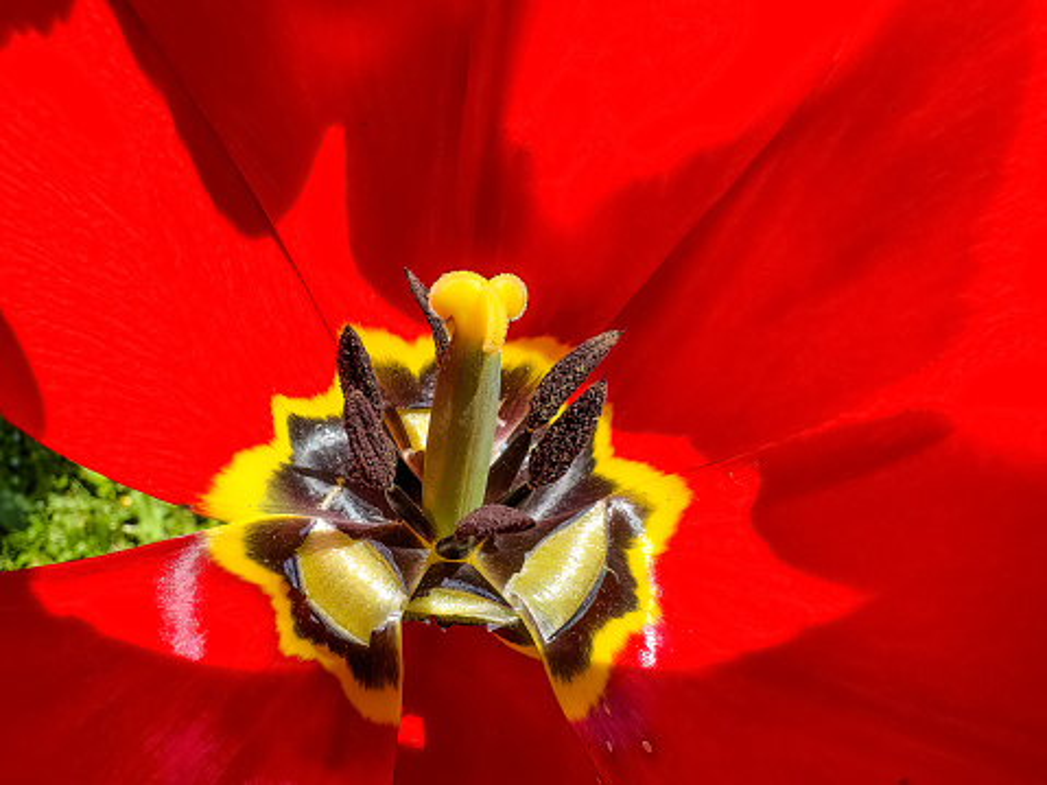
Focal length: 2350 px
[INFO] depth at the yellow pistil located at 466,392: 250 mm
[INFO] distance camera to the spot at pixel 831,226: 265 mm
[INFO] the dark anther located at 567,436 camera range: 261 mm
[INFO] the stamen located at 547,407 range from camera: 265 mm
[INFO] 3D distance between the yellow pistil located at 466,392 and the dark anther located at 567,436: 16 mm
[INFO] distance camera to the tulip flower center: 253 mm
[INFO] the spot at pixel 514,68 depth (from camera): 271 mm
